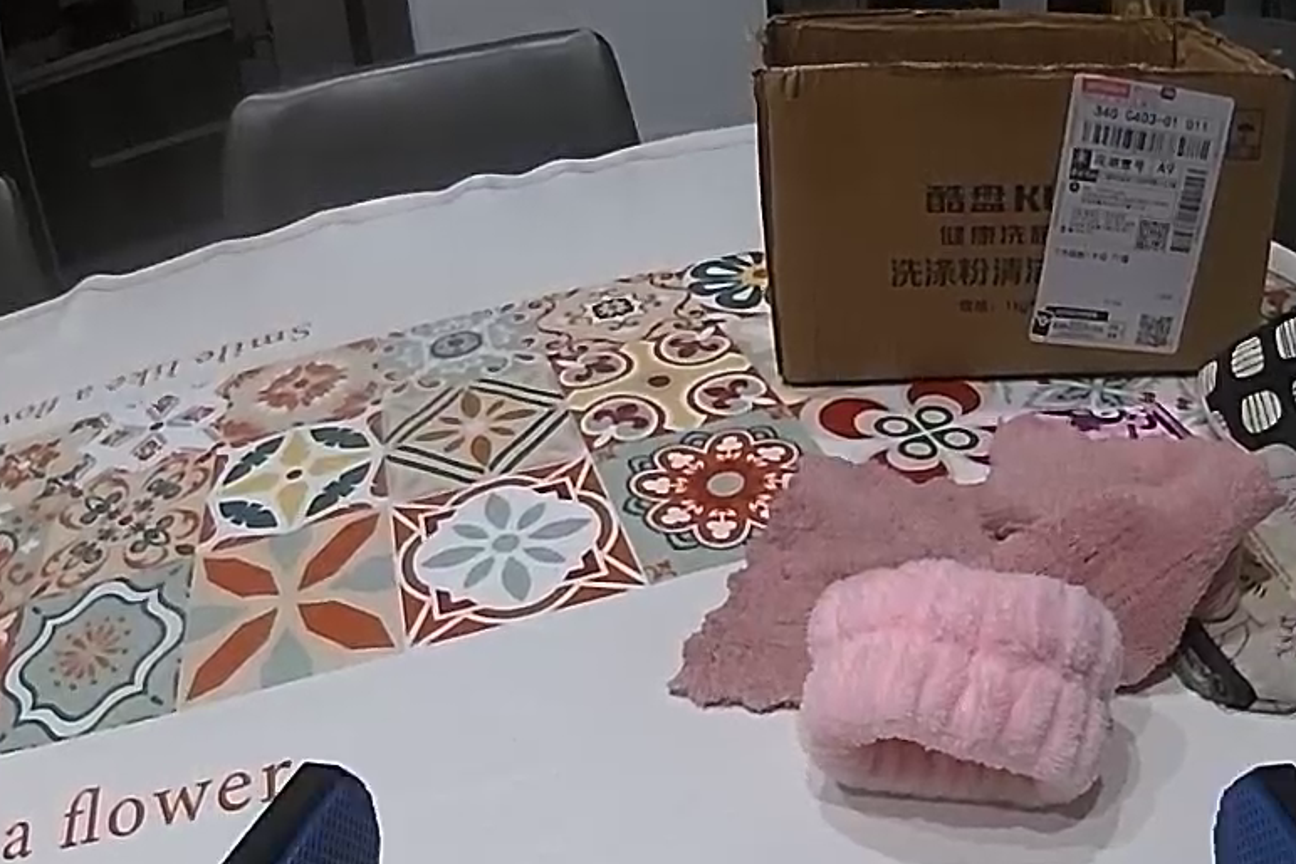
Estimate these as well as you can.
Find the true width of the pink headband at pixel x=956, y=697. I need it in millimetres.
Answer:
Approx. 80 mm
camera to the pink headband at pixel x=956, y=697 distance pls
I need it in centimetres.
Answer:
Approx. 24.7 cm
